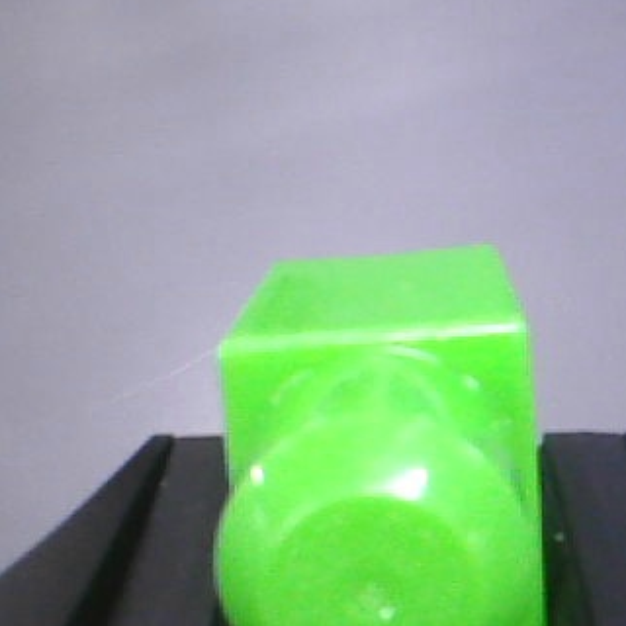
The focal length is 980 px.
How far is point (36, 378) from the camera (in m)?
1.43
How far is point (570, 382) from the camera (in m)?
1.42
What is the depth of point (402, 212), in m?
1.64
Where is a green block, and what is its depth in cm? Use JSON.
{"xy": [380, 574], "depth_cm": 9.0}
